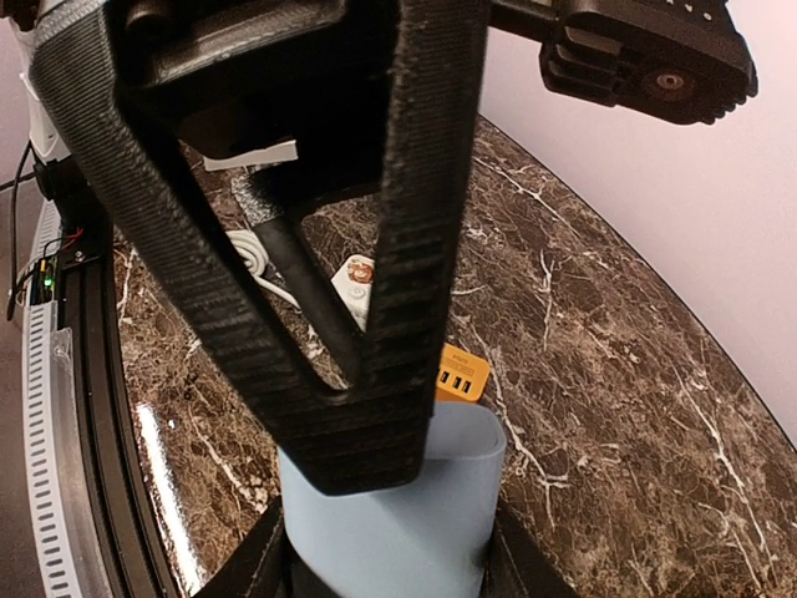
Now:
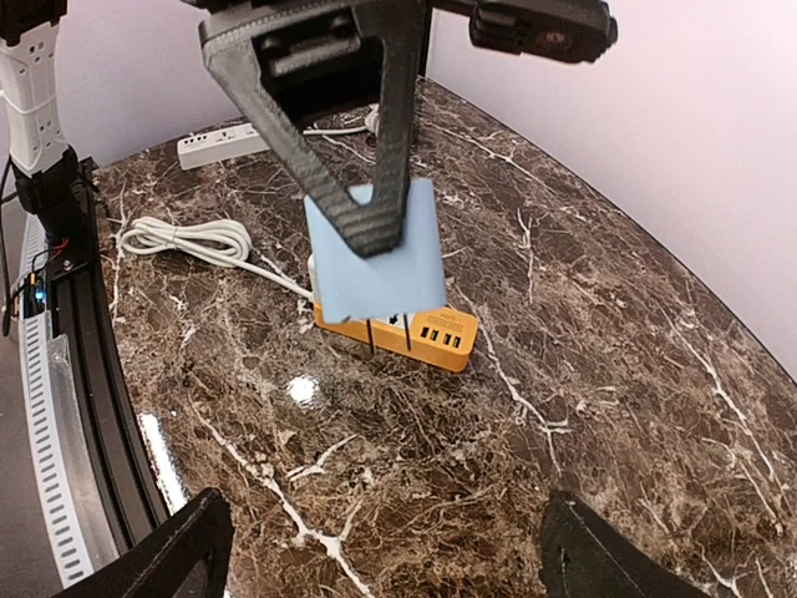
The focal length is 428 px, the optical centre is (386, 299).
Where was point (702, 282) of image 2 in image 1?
[717, 341]
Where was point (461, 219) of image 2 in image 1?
[483, 255]
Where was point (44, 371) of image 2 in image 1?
[45, 363]
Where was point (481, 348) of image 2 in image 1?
[489, 393]
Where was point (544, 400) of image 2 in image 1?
[547, 452]
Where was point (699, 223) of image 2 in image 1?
[720, 282]
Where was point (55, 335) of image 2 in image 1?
[59, 327]
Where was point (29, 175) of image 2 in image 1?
[44, 161]
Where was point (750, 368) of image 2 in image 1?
[754, 434]
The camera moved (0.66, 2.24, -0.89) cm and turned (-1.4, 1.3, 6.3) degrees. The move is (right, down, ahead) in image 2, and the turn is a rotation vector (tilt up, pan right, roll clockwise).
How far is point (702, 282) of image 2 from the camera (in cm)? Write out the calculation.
Match in image 1: (717, 341)
Lens distortion: too large to triangulate
Depth by eye ~ 53.3 cm
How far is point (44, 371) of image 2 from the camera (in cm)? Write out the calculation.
Match in image 1: (45, 363)
Lens distortion: too large to triangulate
Depth by eye ~ 35.9 cm
